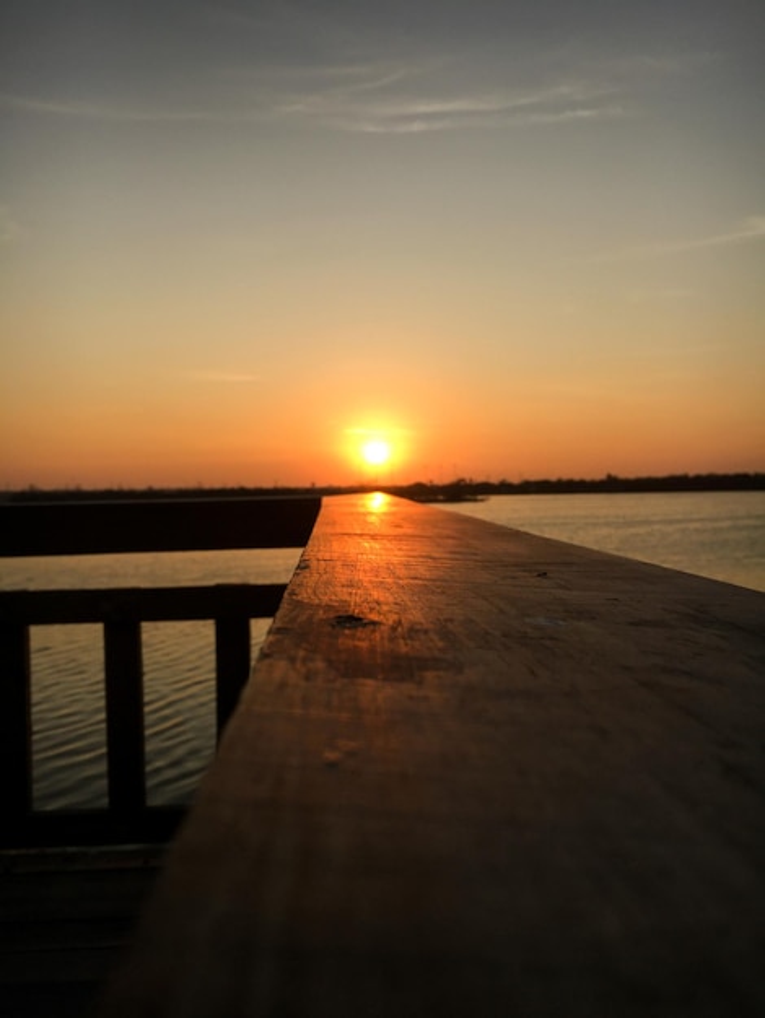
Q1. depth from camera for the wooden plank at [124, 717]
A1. 313.4 cm

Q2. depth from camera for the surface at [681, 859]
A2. 128.0 cm

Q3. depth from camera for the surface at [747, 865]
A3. 127.7 cm

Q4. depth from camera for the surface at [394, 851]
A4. 127.3 cm

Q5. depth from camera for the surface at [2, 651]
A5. 314.3 cm

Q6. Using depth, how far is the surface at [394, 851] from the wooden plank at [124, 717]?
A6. 199.9 cm

